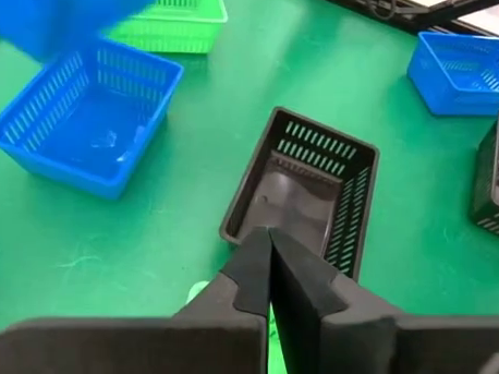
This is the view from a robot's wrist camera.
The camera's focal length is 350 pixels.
Ignoring the half of the frame that the blue basket at (77, 123) is missing from, which half remains to look at, left or right?
A) left
B) right
A) left
Pulling the blue basket at (77, 123) toward the side edge of the photo it's closest to: right or left?
A) left
B) right
A) left
